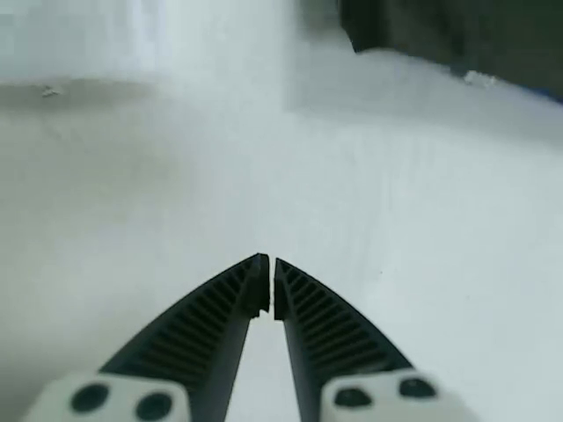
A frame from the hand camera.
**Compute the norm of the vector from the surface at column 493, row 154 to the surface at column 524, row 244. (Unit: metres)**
0.053

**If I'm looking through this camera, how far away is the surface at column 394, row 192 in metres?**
0.207

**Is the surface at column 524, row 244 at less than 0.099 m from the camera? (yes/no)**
No.

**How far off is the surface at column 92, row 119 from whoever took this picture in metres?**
0.188

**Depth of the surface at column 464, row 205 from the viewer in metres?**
0.212

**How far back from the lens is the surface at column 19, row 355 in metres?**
0.190

